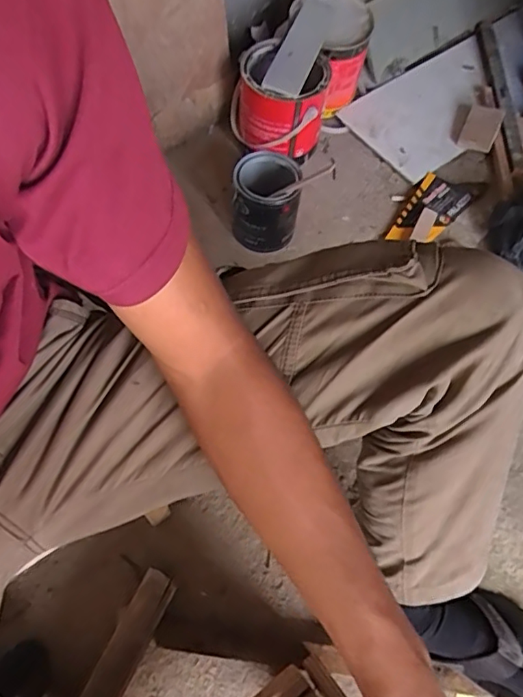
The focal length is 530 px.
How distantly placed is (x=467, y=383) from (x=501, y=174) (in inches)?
30.52

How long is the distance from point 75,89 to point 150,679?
0.69m

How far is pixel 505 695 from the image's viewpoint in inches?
24.02

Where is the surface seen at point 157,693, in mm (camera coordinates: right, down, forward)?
(-128, 427, 656)

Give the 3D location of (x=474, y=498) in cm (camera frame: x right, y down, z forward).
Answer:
(19.7, 13.9, 49.2)

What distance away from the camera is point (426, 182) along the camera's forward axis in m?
0.99

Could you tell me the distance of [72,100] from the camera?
0.23 m

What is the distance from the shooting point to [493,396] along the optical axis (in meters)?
0.41

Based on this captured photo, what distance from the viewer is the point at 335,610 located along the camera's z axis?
326 millimetres

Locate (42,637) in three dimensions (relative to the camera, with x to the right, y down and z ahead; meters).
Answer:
(-0.279, 0.366, 0.672)

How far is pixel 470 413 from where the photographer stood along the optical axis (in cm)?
41.7

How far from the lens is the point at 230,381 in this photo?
1.132ft

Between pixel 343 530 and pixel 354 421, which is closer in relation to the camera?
pixel 343 530

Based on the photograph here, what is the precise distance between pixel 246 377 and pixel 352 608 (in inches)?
6.10

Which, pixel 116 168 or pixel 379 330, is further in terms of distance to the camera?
pixel 379 330

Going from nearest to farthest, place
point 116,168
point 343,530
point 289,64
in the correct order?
1. point 116,168
2. point 343,530
3. point 289,64

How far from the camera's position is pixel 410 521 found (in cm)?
50.4

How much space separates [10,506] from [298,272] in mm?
283

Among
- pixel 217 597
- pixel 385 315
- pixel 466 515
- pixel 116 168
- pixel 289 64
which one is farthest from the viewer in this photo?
pixel 289 64

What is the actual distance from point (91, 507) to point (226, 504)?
1.123 feet

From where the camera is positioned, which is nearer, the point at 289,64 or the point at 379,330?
the point at 379,330

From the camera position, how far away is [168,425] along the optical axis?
42.9 cm

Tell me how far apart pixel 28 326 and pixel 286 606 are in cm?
50.9
